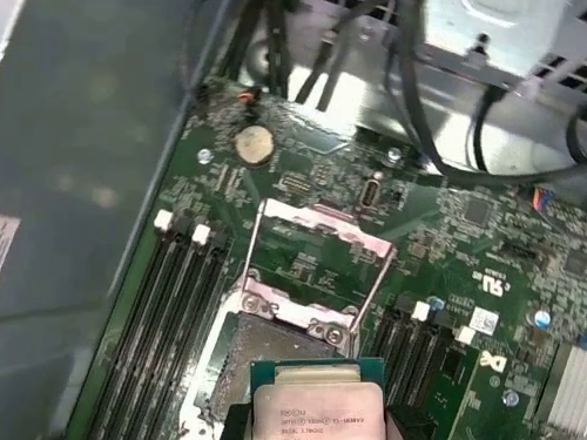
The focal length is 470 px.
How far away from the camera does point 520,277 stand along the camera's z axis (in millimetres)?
243

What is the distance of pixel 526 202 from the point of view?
0.248 meters

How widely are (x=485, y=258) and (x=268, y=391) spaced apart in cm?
14.9

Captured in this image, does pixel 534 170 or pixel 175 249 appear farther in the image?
pixel 534 170

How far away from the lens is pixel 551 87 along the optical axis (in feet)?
0.867

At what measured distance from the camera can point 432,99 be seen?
10.57 inches

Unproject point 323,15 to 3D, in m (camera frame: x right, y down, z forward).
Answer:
(0.017, -0.119, 0.279)

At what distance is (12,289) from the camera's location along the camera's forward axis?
0.156 metres

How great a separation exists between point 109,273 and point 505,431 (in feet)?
0.715

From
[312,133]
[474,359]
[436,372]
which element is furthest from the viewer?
[312,133]

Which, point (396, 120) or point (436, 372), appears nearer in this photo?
point (436, 372)

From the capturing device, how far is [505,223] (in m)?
0.247

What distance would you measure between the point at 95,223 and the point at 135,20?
0.273ft

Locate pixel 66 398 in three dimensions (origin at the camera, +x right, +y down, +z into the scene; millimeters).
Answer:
(-118, 93, 235)

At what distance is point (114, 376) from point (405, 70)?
0.669 feet

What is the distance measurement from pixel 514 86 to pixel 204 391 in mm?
199

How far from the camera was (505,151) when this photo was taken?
0.264 metres

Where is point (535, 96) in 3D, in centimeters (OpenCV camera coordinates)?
(13.8, -7.0, 26.8)

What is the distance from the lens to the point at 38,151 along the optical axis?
14.2 cm

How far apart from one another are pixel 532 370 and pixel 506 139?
0.416 feet

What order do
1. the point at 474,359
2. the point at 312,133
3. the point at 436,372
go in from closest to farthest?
1. the point at 474,359
2. the point at 436,372
3. the point at 312,133

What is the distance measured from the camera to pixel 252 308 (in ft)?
0.775

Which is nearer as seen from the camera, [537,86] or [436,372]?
[436,372]
